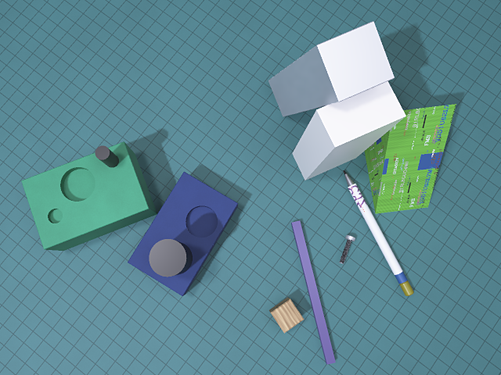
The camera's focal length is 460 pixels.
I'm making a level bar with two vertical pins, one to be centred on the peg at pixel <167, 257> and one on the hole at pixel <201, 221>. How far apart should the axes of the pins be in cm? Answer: 4.1
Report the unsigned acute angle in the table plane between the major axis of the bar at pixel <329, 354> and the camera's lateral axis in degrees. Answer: 77
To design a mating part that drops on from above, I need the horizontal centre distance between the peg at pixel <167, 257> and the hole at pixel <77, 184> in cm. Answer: 11.1
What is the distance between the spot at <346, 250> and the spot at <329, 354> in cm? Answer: 9.9
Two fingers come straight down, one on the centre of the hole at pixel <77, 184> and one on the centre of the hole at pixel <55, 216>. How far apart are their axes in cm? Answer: 3.5
